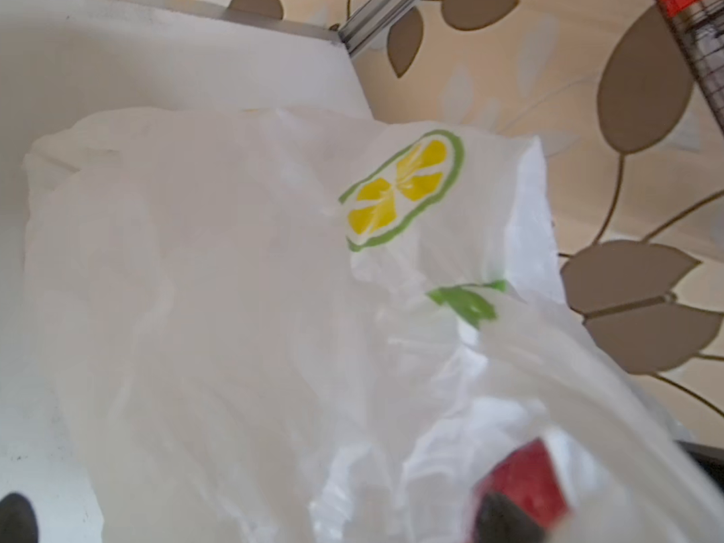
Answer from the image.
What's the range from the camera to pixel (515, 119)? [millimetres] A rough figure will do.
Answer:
Looks like 637 mm.
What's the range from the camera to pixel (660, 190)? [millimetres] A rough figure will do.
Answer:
Looks like 579 mm.
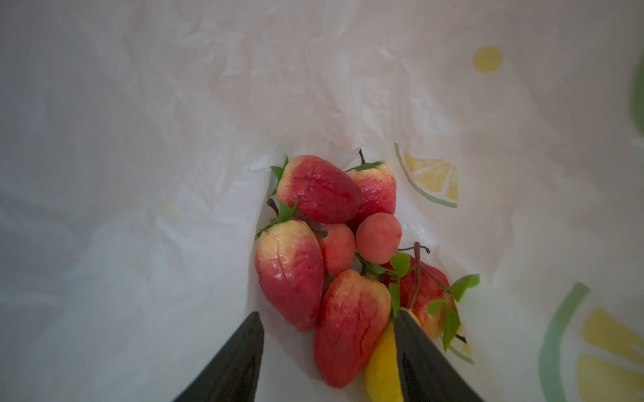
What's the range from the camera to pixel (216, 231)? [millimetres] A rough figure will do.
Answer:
Looks like 180 mm.
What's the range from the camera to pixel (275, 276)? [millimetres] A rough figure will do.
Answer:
Looks like 149 mm.
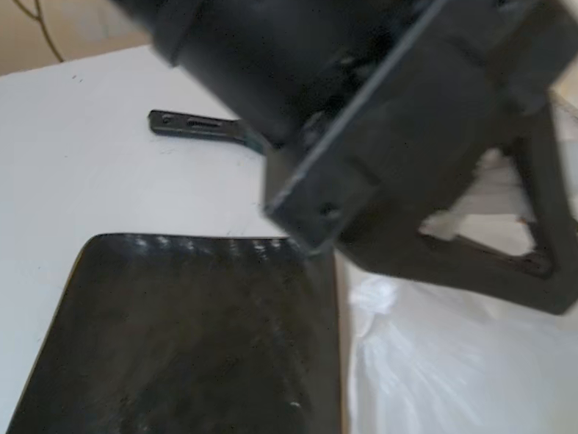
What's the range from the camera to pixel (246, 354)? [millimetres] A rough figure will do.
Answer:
Looks like 349 mm.
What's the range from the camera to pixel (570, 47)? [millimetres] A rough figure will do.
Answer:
Looks like 90 mm.
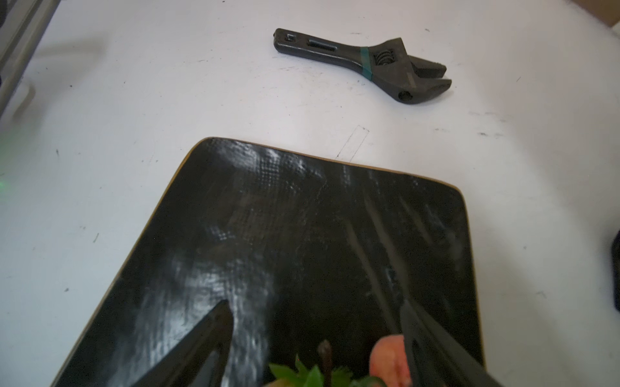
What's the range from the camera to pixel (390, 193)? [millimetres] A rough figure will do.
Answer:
Looks like 154 mm.
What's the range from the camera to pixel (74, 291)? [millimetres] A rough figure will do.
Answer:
Looks like 138 mm.
